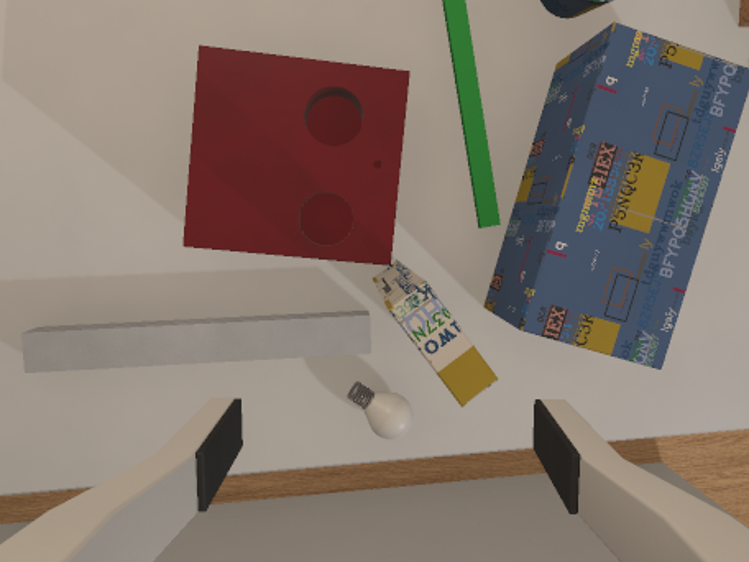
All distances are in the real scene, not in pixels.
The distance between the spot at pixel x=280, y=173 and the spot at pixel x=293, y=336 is 9.4 cm.
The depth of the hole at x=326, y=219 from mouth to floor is 1.0 cm.
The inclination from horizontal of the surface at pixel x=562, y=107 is 90 degrees.
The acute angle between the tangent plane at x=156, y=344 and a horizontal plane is 0 degrees.
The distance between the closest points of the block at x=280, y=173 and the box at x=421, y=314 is 0.5 cm.
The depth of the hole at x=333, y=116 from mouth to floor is 2.1 cm.
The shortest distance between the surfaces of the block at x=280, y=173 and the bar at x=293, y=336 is 3.2 cm.
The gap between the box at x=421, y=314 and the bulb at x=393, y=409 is 3.1 cm.
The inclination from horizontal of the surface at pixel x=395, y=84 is 0 degrees.
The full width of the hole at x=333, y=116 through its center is 2.9 cm.
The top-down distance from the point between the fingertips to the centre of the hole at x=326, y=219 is 5.7 cm.
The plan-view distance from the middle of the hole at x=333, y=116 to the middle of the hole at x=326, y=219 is 5.1 cm.
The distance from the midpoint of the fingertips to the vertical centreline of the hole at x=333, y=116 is 10.5 cm.
